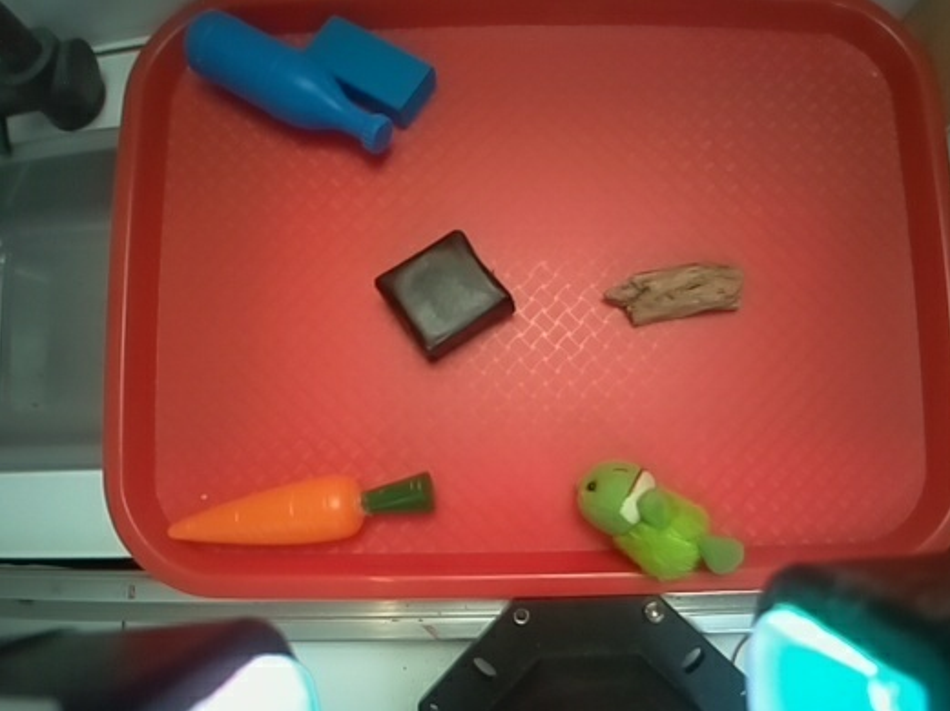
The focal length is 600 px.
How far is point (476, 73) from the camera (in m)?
0.298
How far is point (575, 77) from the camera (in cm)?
30.0
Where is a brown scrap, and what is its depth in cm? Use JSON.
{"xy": [677, 294], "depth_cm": 28.2}
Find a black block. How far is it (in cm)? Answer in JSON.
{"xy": [444, 294], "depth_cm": 26.8}
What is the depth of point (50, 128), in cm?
29.5
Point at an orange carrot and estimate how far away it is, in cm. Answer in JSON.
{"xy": [298, 513], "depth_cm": 26.7}
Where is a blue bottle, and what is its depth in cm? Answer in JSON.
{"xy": [305, 79], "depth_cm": 26.9}
